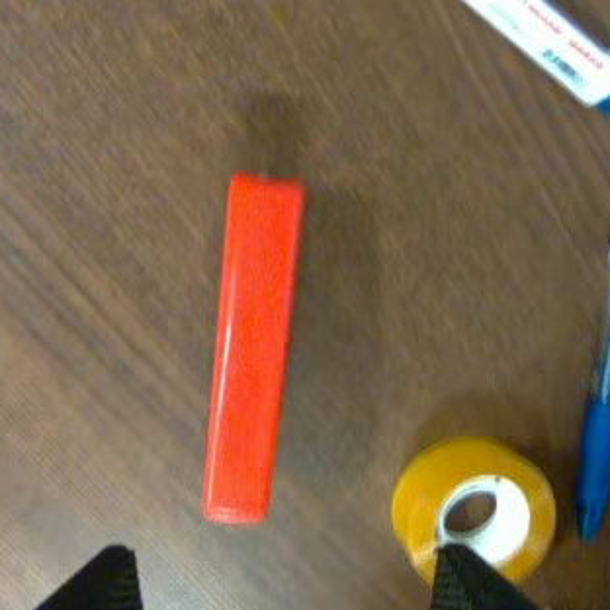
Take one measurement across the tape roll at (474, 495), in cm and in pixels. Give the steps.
Real span ≈ 5.9 cm
Edge pixels: (392, 510), (554, 510)
Apparent span = 554 − 392 = 162 px
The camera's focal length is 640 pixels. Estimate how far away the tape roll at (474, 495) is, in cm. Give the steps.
Depth = focal length × real span ÷ apparent span = 640 × 5.9 ÷ 162 = 23.3 cm
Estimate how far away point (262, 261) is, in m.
0.185
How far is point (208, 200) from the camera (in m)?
0.211
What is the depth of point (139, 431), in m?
0.222
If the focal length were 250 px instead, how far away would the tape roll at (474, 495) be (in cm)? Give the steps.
Depth = focal length × real span ÷ apparent span = 250 × 5.9 ÷ 162 = 9.1 cm
